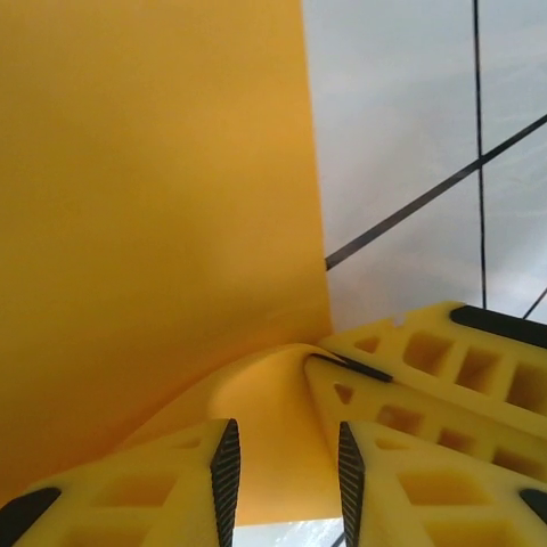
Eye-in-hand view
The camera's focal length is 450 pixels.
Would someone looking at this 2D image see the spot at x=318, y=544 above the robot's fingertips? no
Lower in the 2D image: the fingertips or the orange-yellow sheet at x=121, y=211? the fingertips
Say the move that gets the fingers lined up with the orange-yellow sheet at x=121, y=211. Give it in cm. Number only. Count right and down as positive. -3.1, -4.6
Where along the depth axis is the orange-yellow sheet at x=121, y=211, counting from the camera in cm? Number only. 8.3
